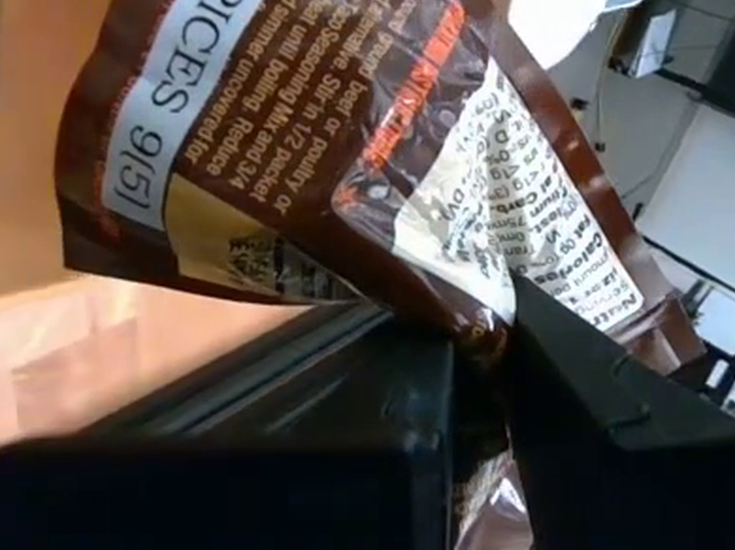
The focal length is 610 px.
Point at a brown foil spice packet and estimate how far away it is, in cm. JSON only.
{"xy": [315, 108], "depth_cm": 7.7}
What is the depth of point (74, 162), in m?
0.08
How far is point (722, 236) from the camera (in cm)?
412.4
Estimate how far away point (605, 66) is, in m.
3.02
